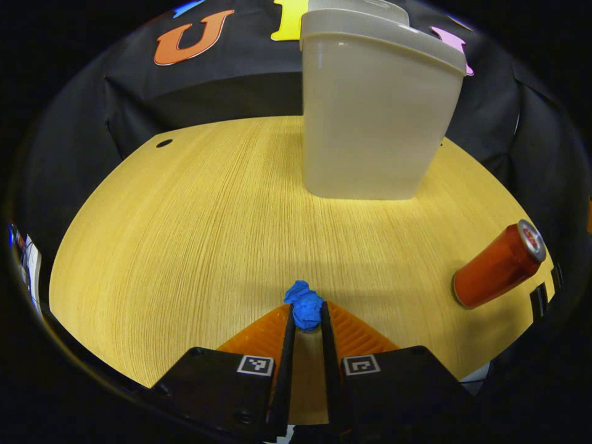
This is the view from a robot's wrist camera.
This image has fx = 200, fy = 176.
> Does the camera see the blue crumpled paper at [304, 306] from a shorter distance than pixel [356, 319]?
no
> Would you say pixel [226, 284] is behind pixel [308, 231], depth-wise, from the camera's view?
no
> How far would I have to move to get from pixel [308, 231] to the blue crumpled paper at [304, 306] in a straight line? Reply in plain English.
3.6 inches
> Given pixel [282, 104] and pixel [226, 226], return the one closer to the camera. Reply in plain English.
Pixel [226, 226] is closest.
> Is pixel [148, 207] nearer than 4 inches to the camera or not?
no
